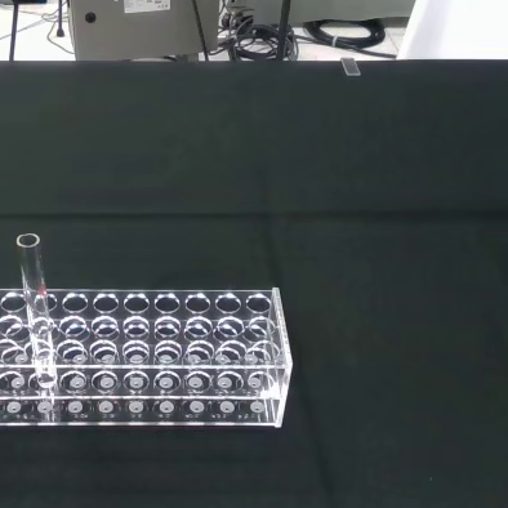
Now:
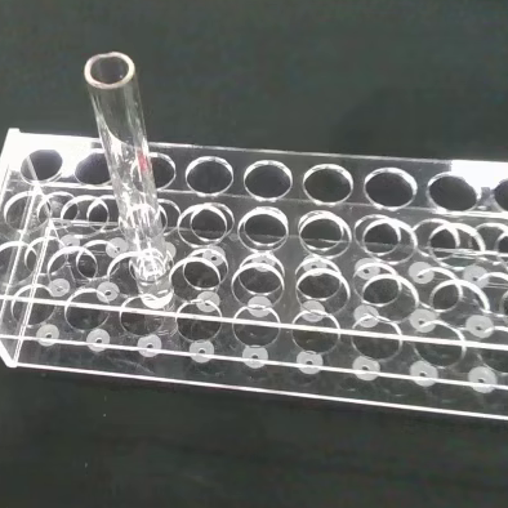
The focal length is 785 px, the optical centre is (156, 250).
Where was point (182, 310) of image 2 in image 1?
[63, 376]
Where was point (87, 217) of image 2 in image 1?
[7, 331]
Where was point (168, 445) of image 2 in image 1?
[57, 457]
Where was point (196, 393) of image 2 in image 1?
[73, 430]
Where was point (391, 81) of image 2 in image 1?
[176, 266]
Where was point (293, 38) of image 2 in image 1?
[120, 245]
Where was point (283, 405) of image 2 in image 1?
[122, 431]
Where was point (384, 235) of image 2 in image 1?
[168, 328]
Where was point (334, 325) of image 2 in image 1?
[145, 376]
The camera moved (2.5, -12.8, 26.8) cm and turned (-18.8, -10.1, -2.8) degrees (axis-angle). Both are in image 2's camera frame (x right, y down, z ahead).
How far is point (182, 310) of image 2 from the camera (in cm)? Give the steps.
Same point in image 1: (63, 376)
Lens distortion: small
With the camera's turn undone = (63, 376) rotated by (18.8, 10.1, 2.8) degrees = (203, 114)
Parallax in y = 114 − 310 = -196 px
Pixels from centre = 114 − 250 = -136 px
Depth = (focal length × move down − pixels from centre × move ahead) ÷ parallax = (785 × (-12.8) − (-136) × 26.8) ÷ (-196) = (-10048 − (-3644.8)) ÷ (-196) = -6403.2 ÷ (-196) = 32.7 cm
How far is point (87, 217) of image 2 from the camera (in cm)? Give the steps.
Same point in image 1: (7, 331)
Lens distortion: small
With the camera's turn undone = (7, 331) rotated by (18.8, 10.1, 2.8) degrees = (149, 66)
Parallax in y = 66 − 217 = -151 px
Pixels from centre = 66 − 250 = -184 px
Depth = (focal length × move down − pixels from centre × move ahead) ÷ parallax = (785 × (-12.8) − (-184) × 26.8) ÷ (-151) = (-10048 − (-4931.2)) ÷ (-151) = -5116.8 ÷ (-151) = 33.9 cm
